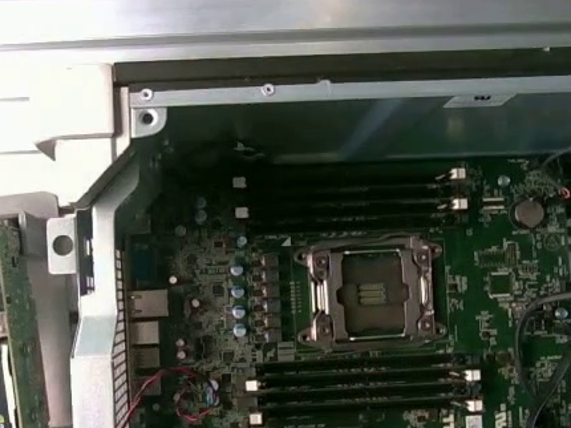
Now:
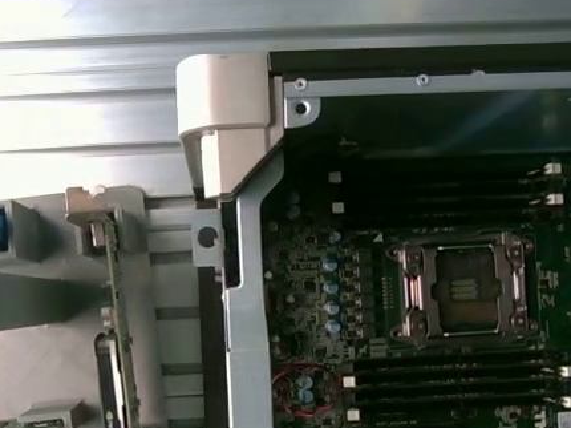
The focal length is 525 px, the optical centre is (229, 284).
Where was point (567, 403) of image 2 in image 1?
[471, 407]
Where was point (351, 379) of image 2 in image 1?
[253, 383]
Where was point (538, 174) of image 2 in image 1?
[445, 179]
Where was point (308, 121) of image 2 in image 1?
[155, 130]
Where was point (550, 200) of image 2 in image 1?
[455, 204]
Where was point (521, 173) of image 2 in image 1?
[429, 178]
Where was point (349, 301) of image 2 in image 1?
[258, 305]
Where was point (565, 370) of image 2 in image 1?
[468, 374]
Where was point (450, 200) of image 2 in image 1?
[358, 204]
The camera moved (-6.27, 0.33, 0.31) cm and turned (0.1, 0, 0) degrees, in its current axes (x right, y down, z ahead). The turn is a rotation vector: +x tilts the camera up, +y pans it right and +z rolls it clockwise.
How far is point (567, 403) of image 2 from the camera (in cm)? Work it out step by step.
Same point in image 1: (471, 407)
Lens distortion: small
Corrected for the turn = (471, 407) rotated by (-0.1, 0, 0) degrees = (471, 408)
Parallax in x = 471 − 567 = -96 px
Pixels from centre = 471 − 229 = 242 px
Depth = (focal length × move right − pixels from centre × move ahead) ÷ parallax = (525 × (-6.27) − 242 × 0.31) ÷ (-96) = (-3291.75 − 75.02) ÷ (-96) = -3366.77 ÷ (-96) = 35.1 cm
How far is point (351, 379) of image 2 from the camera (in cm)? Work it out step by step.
Same point in image 1: (253, 383)
Lens distortion: small
Corrected for the turn = (253, 383) rotated by (-0.1, 0, 0) degrees = (253, 384)
Parallax in x = 253 − 351 = -98 px
Pixels from centre = 253 − 229 = 24 px
Depth = (focal length × move right − pixels from centre × move ahead) ÷ parallax = (525 × (-6.27) − 24 × 0.31) ÷ (-98) = (-3291.75 − 7.44) ÷ (-98) = -3299.19 ÷ (-98) = 33.7 cm
